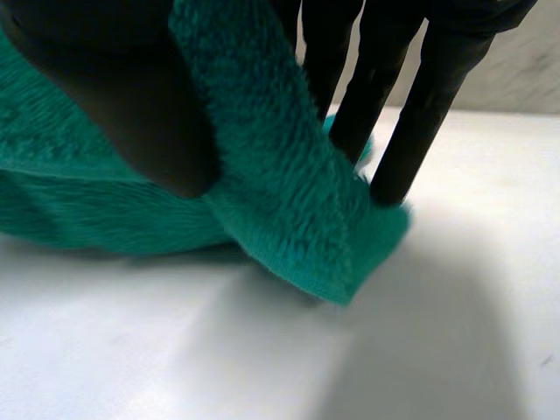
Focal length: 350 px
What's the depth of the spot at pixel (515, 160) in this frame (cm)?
29.3cm
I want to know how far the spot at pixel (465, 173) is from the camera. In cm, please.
26.8cm
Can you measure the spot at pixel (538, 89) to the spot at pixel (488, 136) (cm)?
20.0cm
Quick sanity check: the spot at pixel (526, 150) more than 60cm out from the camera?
nope
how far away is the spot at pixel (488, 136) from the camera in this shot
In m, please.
0.382m
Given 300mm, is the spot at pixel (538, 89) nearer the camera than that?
nope
